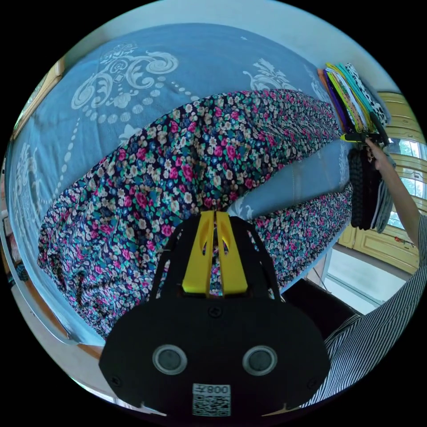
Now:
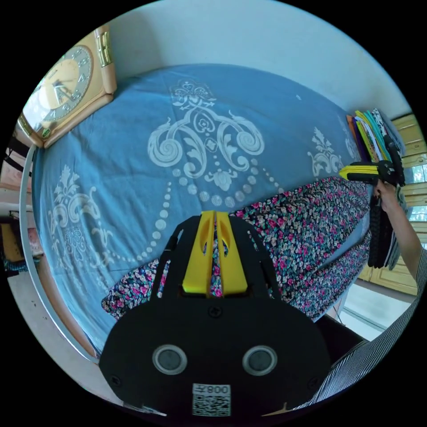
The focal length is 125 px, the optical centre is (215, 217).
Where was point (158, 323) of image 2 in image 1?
on the gripper
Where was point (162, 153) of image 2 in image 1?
[79, 99]
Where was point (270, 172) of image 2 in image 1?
[181, 84]
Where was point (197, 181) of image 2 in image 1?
[99, 108]
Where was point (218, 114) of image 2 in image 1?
[134, 56]
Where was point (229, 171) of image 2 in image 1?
[130, 92]
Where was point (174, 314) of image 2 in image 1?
on the gripper
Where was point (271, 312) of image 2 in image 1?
on the gripper
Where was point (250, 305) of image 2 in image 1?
on the gripper
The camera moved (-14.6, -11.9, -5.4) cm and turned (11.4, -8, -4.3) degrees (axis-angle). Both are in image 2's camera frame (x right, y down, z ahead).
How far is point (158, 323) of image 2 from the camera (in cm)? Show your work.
In image 1: it moves with the camera, so can't triangulate
Depth ≈ 4.0 cm
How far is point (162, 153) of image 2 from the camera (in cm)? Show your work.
In image 1: (79, 99)
Lens distortion: too large to triangulate
Depth ≈ 21.9 cm
